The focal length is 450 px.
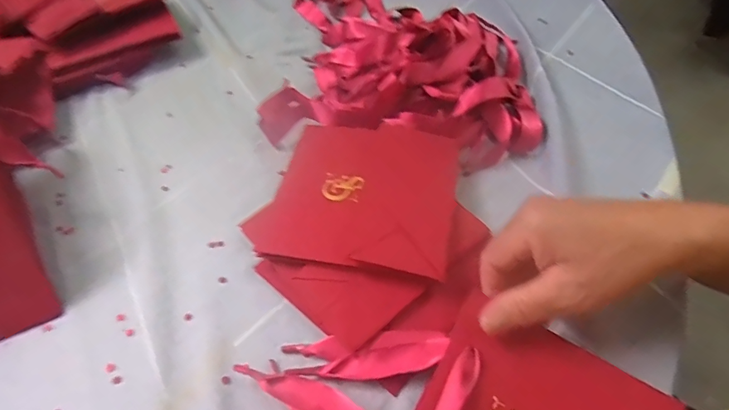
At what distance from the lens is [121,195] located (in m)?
0.396

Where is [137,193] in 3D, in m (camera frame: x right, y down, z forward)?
(-0.201, -0.010, 0.396)

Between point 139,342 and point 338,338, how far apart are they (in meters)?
0.141

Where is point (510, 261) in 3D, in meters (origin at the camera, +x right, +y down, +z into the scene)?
(0.092, 0.036, 0.282)

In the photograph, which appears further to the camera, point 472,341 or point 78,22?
point 78,22

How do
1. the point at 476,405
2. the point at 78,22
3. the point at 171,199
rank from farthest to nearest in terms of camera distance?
the point at 78,22
the point at 171,199
the point at 476,405

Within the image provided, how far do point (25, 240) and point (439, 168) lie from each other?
12.38 inches

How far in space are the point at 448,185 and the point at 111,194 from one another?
295 millimetres

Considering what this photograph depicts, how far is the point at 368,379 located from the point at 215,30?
17.85 inches

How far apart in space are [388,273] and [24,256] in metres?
0.261

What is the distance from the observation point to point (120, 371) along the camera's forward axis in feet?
0.986

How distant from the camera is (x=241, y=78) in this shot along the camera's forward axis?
1.619 feet

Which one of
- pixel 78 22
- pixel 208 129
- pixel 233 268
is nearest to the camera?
pixel 233 268

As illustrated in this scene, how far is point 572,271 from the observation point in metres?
0.251

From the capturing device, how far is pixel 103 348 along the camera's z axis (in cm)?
31.2

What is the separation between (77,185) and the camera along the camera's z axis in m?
0.406

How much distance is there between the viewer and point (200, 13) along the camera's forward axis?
0.565 metres

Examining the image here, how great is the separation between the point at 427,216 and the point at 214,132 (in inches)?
9.41

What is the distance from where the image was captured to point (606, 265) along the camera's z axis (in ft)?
0.800

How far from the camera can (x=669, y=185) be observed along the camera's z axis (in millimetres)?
376

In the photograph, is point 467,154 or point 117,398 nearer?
point 117,398

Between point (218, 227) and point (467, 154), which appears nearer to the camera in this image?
point (218, 227)

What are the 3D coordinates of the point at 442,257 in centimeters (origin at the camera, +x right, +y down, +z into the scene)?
(5.5, 3.7, 31.5)
